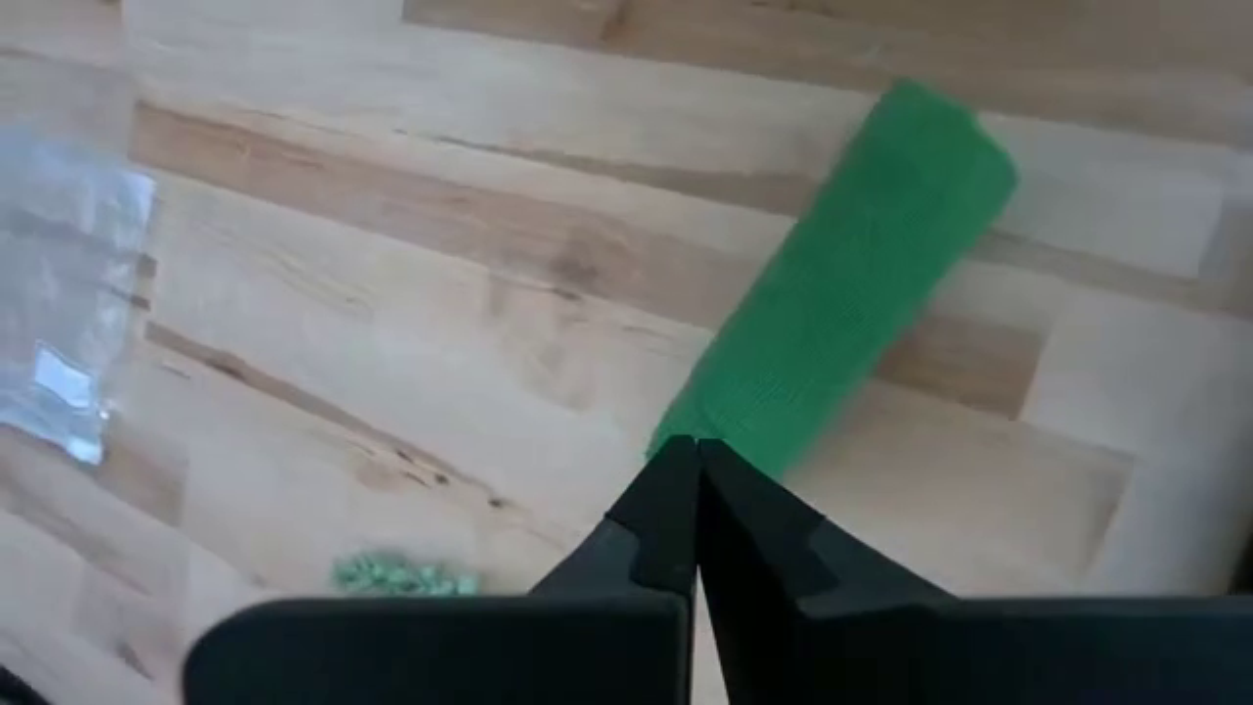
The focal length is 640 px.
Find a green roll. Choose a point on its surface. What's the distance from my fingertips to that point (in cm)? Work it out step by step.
Where the fingertips would meet: at (699, 463), depth ≈ 10.9 cm
Green roll: at (915, 192), depth ≈ 18.3 cm
Ahead = object depth - fingertip depth = 18.3 - 10.9 = 7.4 cm
Right of the fingertips ≈ 7.0 cm
Down from the fingertips ≈ -6.6 cm
Distance = √(ahead² + right² + down²) = √(7.4² + 7.0² + (-6.6)²) = 12.1 cm
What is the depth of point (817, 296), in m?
0.192
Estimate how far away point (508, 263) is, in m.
0.246
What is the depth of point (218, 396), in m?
0.306
